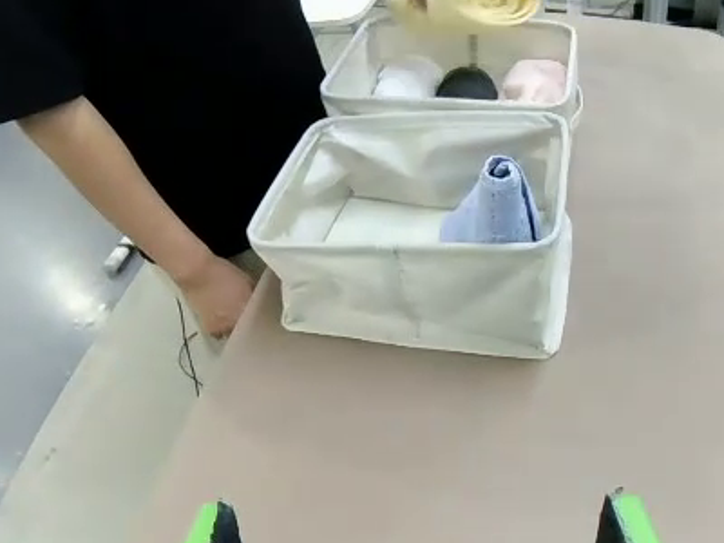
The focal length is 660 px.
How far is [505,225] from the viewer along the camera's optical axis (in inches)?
19.70

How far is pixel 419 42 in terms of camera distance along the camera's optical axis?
869 mm

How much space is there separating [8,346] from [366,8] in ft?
5.37

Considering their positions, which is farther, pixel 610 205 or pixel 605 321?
pixel 610 205

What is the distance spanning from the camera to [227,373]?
63.4 cm

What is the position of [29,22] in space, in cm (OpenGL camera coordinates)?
(-32.6, 25.0, -55.8)

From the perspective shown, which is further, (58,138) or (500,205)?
(58,138)

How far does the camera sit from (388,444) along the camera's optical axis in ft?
1.81

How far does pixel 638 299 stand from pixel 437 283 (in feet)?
0.74

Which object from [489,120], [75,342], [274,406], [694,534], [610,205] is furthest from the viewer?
[75,342]

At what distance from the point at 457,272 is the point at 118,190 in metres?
0.40

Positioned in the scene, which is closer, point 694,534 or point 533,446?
point 694,534

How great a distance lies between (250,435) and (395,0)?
61.5cm

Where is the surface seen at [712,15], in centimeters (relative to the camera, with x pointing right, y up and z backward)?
(154.4, 119.8, -251.7)

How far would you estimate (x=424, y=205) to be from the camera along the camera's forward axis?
2.488ft

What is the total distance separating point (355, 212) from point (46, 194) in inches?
94.10

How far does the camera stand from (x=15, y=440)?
1.75 meters

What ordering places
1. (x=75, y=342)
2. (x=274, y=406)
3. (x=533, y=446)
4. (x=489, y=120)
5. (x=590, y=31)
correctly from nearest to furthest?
(x=533, y=446) < (x=274, y=406) < (x=489, y=120) < (x=590, y=31) < (x=75, y=342)

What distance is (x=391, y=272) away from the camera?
558 mm

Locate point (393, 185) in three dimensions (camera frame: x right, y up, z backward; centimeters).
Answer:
(3.5, 9.8, -74.5)

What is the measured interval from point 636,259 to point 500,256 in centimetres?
23.7

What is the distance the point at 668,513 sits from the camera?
1.521ft

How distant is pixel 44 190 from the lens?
2.71 m
